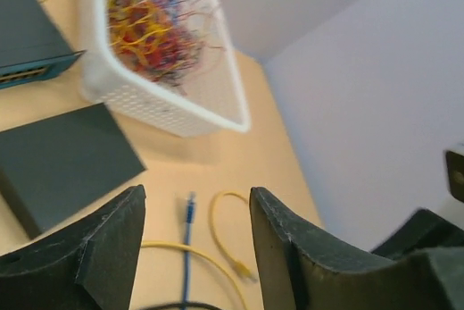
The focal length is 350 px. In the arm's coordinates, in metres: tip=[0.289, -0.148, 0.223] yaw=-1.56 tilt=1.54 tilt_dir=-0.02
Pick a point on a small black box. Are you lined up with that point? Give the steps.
Small black box: at (57, 163)
Where the gripper would land if lowered vertically: (5, 291)
Error right in the image ≈ 0.001 m
Error up in the image ≈ 0.109 m
Image right, in the arm's axes = (cos(yaw), sin(yaw)) = (cos(-1.56), sin(-1.56)) = (0.011, -1.000)
Image up, in the arm's axes = (-sin(yaw), cos(yaw)) = (1.000, 0.011)
Move = error right × image right + error up × image up = 0.001 × (0.011, -1.000) + 0.109 × (1.000, 0.011) = (0.109, 0.000) m
Target = tip + move = (0.289, -0.148) + (0.109, 0.000) = (0.398, -0.148) m
Distance to move = √(0.109² + 0.000²) = 0.109 m
Lined up (within 0.02 m)? 0.109 ≥ 0.02, so no
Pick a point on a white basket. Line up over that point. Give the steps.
White basket: at (189, 109)
Where the gripper would land if lowered vertically: (5, 291)
Error right in the image ≈ 0.121 m
Error up in the image ≈ 0.231 m
Image right, in the arm's axes = (cos(yaw), sin(yaw)) = (cos(-1.56), sin(-1.56)) = (0.011, -1.000)
Image up, in the arm's axes = (-sin(yaw), cos(yaw)) = (1.000, 0.011)
Move = error right × image right + error up × image up = 0.121 × (0.011, -1.000) + 0.231 × (1.000, 0.011) = (0.232, -0.118) m
Target = tip + move = (0.289, -0.148) + (0.232, -0.118) = (0.521, -0.266) m
Distance to move = √(0.232² + (-0.118)²) = 0.260 m
Lined up before the move (within 0.02 m)? 0.260 ≥ 0.02, so no
